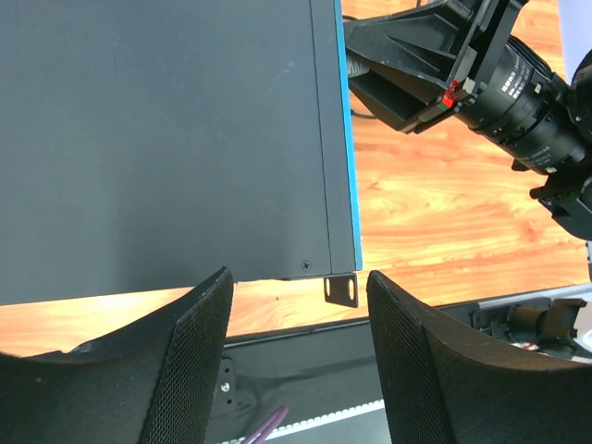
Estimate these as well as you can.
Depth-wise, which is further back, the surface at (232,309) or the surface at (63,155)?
The surface at (232,309).
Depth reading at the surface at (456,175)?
About 0.646 m.
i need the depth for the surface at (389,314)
About 0.110 m.
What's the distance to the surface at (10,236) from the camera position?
About 0.146 m.
